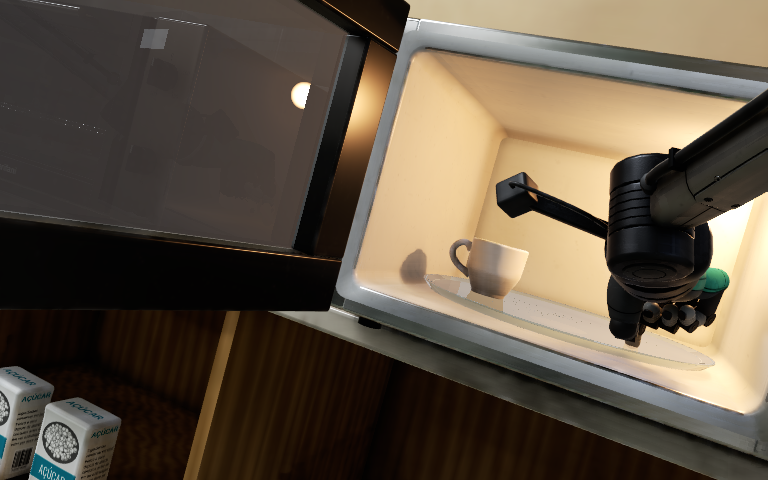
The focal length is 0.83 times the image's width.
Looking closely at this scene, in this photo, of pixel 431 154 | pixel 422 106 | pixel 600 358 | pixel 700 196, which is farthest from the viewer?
pixel 431 154

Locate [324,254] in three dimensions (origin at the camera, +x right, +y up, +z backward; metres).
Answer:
(-0.050, -0.012, -0.533)

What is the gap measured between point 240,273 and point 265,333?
0.36 meters

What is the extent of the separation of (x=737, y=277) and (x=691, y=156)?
19.73 inches

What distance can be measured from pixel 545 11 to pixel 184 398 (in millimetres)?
1135

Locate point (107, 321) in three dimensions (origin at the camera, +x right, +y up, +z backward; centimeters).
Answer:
(-67.8, -20.0, -156.5)

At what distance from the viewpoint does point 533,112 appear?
2.343ft

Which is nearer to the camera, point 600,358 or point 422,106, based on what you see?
point 600,358

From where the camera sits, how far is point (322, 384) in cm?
99.5

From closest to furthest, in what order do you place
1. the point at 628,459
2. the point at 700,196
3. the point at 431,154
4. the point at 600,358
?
the point at 700,196 < the point at 600,358 < the point at 431,154 < the point at 628,459

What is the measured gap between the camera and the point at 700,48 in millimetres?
1122

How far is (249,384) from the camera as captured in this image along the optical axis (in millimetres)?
799

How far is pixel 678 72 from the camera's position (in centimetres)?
49.2

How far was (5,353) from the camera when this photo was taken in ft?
4.49

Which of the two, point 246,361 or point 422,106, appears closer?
point 422,106

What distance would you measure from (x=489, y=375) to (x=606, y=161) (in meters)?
0.37

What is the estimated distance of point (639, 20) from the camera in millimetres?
1163

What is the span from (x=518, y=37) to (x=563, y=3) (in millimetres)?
765

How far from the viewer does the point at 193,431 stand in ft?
4.42

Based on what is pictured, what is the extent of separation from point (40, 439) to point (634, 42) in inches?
46.86

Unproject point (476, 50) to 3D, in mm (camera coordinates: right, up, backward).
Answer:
(80, 165, -556)

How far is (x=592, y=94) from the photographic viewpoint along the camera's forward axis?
0.57 meters

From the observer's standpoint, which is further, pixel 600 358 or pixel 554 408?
pixel 554 408
